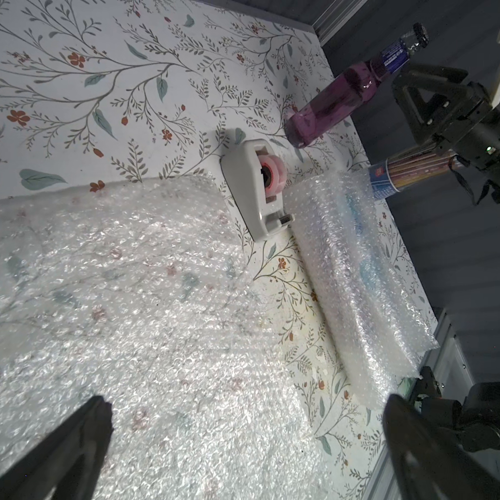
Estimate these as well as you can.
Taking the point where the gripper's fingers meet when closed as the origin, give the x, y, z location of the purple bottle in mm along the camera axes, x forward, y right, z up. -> [296, 153, 262]
